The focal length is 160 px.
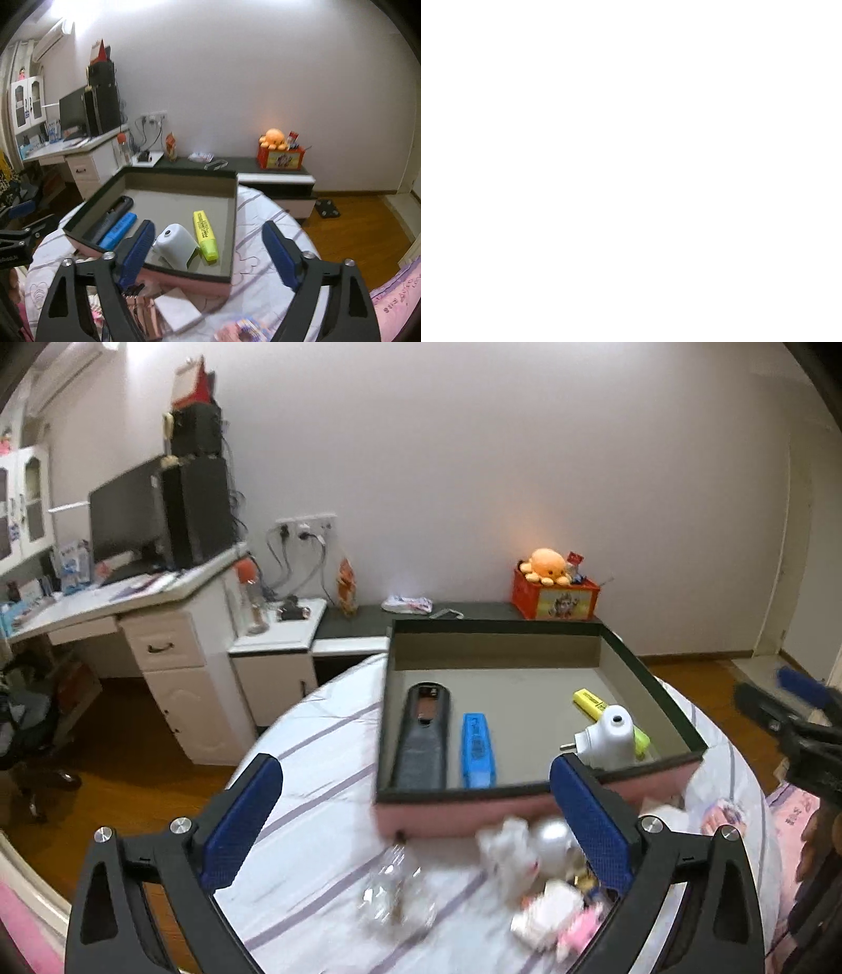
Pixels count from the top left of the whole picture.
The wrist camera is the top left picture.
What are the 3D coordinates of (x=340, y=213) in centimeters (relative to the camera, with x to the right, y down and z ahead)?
(126.9, 31.9, 113.6)

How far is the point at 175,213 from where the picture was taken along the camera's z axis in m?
0.303

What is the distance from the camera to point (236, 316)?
0.138m

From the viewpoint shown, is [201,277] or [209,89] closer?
[201,277]

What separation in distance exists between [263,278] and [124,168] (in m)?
0.372

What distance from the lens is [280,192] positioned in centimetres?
100.1

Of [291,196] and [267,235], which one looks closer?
[267,235]

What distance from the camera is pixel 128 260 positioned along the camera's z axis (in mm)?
67

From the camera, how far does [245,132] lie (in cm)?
119.0

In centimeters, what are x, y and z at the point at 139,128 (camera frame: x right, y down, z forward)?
(-57.0, -43.9, 123.3)

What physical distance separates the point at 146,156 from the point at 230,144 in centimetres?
66.3

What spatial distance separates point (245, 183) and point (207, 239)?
80.0 centimetres

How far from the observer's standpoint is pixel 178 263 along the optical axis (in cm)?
18.1

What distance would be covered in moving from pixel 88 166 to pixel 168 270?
1.028 m

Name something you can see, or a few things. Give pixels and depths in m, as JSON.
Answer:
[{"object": "adapter", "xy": [176, 243], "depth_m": 0.185}]

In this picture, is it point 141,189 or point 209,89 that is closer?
point 141,189

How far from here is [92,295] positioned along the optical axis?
5.59 inches

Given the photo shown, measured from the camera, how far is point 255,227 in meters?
0.265
